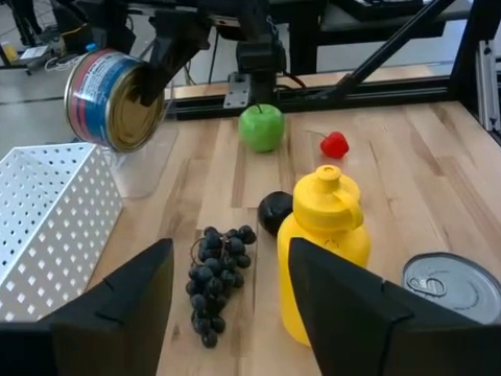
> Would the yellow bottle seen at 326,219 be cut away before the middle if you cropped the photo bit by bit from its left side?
No
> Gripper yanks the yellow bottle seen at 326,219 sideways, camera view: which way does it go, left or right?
Left
